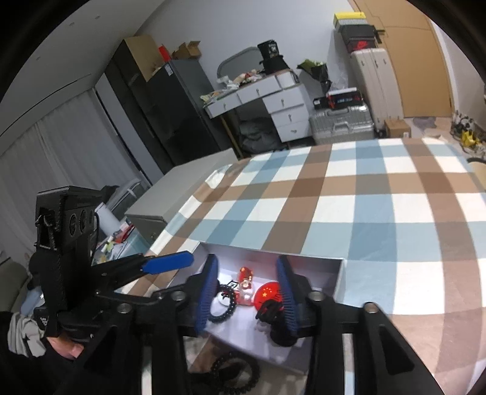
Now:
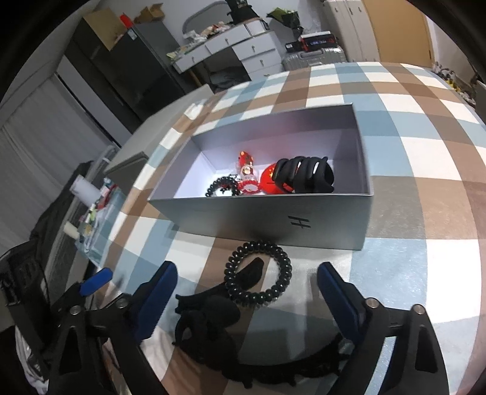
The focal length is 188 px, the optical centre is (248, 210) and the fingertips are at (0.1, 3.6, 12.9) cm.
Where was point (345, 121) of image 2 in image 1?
[334, 269]
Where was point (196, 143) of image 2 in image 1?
[205, 248]
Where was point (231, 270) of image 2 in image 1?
[215, 369]
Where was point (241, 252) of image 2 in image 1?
[226, 357]
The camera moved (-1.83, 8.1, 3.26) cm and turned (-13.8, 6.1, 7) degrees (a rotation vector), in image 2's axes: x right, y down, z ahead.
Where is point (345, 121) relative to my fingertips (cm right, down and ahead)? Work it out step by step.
Match in image 1: (334, 269)
Lens distortion: too large to triangulate
Depth by eye ~ 12.9 cm
Right of the camera ~ 8.2 cm
Down from the camera ~ -7.5 cm
From the fingertips = (right, down, depth) - fingertips = (8.2, -7.5, 12.9) - (0.1, 3.6, 12.9) = (8.1, -11.1, 0.0) cm
Between the fingers? no
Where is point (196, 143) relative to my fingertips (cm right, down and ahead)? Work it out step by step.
Match in image 1: (205, 248)
Lens distortion: too large to triangulate
Depth by eye ~ 21.1 cm
Right of the camera ~ -6.3 cm
Down from the camera ~ -8.2 cm
From the fingertips = (right, down, depth) - fingertips = (-6.3, -8.2, 21.1) - (0.1, 3.6, 12.9) = (-6.4, -11.8, 8.2) cm
Between the fingers? no
